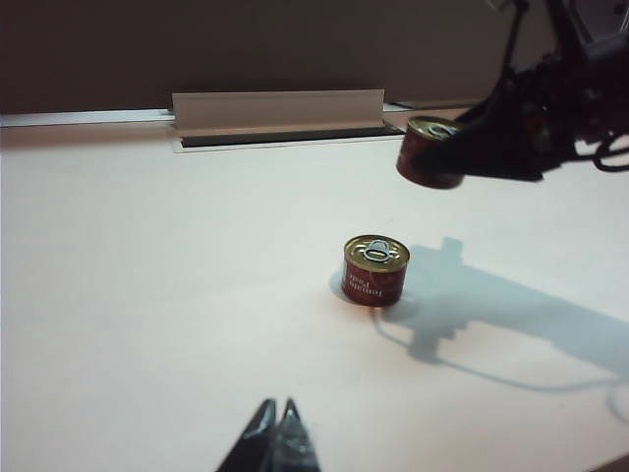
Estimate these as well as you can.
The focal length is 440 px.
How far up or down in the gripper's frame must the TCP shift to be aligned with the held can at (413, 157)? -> 26 mm down
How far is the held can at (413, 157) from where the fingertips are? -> Around 255 mm
